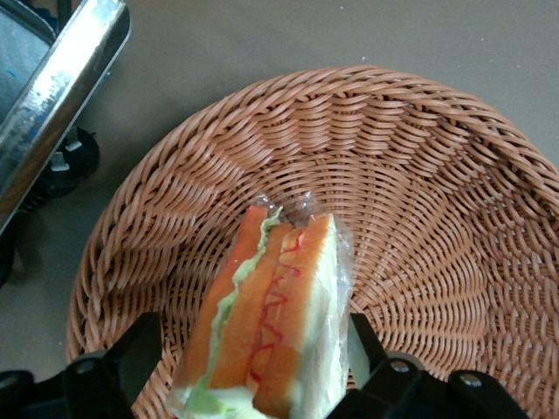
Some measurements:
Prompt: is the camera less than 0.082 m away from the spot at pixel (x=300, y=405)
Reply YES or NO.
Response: NO

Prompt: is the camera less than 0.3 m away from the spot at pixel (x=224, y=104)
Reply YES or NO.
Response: YES

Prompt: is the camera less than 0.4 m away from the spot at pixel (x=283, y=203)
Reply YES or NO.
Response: YES

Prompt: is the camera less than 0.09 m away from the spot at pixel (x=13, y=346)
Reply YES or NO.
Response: NO

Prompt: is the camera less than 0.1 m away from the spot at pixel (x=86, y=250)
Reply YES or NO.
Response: NO

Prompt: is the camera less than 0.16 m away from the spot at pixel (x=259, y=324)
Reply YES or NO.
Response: YES

